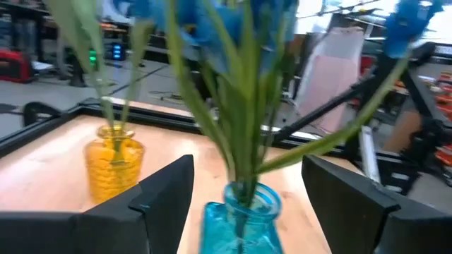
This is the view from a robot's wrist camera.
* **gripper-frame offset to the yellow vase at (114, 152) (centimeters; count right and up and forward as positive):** (-15.8, -7.3, 17.0)
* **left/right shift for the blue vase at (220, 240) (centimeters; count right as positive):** -1.6
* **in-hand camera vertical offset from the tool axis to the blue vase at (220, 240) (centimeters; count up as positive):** -8.7
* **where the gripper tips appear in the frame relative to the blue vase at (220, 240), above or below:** above
